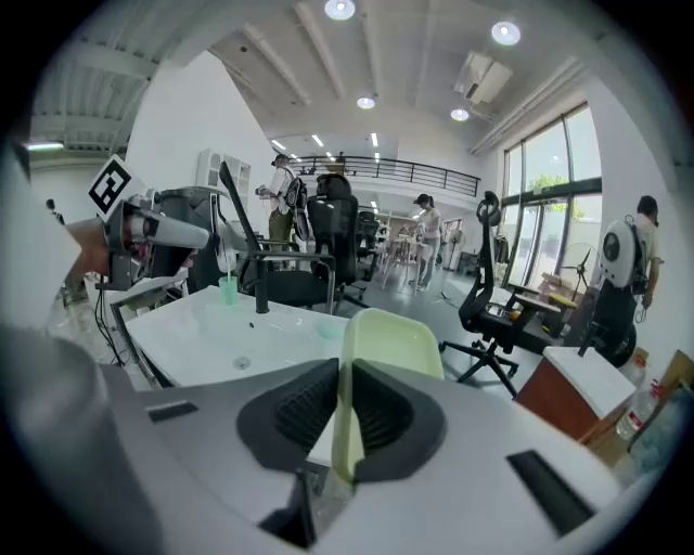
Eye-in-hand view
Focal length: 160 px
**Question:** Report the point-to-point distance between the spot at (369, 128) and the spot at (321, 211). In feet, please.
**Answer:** 20 feet

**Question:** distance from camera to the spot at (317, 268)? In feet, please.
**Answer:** 4 feet

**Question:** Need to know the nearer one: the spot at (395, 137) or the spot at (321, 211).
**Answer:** the spot at (321, 211)

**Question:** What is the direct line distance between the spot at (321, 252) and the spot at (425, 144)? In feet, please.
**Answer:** 21 feet

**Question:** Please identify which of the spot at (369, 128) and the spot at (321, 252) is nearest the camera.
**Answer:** the spot at (321, 252)

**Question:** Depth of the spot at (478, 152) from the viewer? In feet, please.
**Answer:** 14 feet

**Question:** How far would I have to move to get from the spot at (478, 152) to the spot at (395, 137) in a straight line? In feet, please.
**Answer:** 11 feet

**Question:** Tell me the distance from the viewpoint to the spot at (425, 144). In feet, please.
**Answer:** 15 feet

